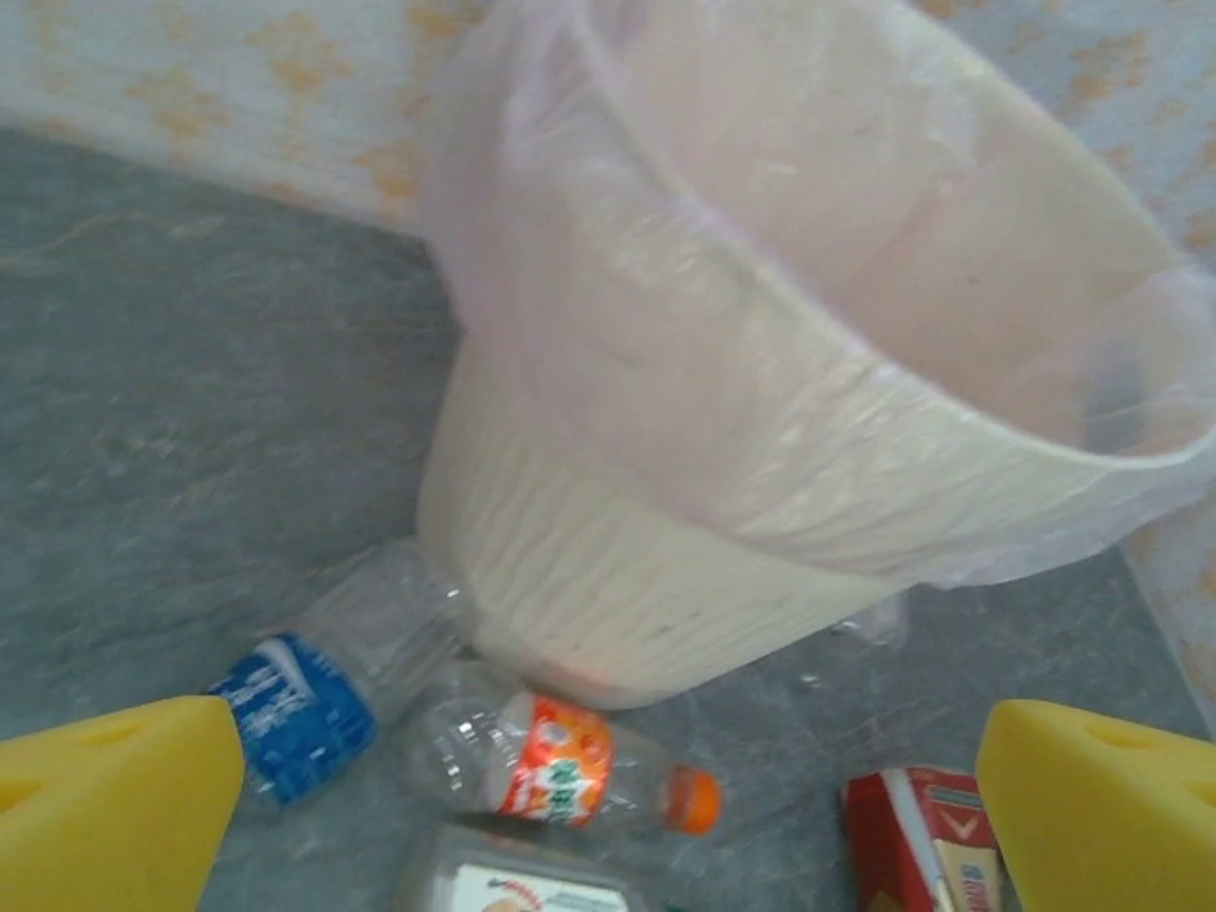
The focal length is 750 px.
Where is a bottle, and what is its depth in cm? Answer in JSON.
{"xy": [491, 745], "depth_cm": 33.4}
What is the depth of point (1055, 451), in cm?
17.9
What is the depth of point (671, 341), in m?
0.186
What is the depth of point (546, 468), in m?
0.270
